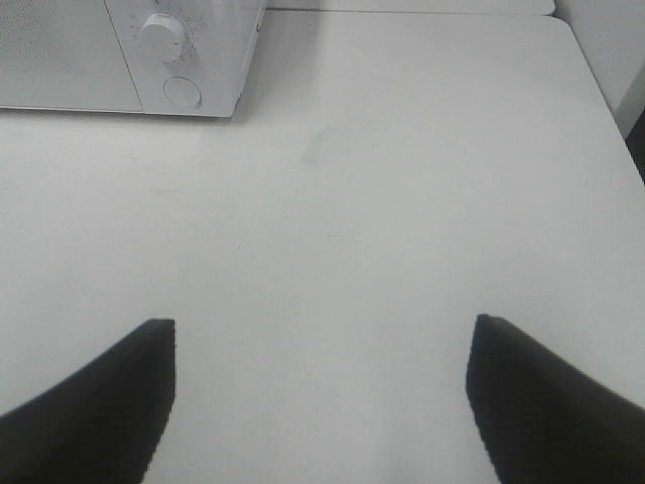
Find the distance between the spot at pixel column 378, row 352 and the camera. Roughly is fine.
37 cm or so.
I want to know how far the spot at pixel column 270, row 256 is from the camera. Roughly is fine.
It's 43 cm away.
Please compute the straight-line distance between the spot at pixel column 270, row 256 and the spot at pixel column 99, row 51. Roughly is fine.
Straight line: 25 cm.
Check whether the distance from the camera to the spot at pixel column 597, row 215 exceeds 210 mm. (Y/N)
Y.
